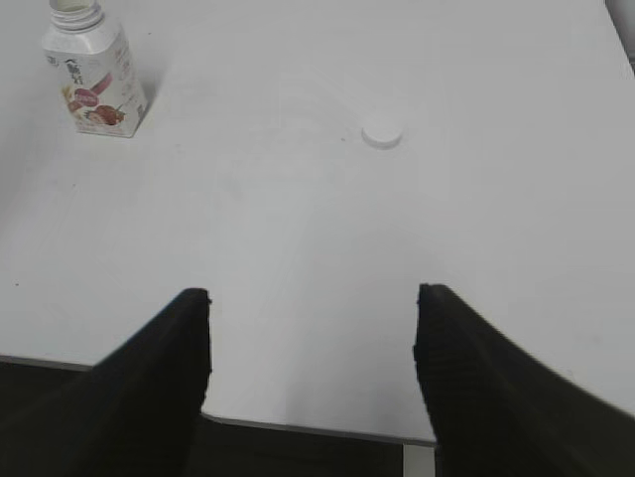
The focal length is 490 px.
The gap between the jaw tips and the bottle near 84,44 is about 0.369m.
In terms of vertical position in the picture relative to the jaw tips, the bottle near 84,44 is further up.
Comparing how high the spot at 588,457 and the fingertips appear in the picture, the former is lower.
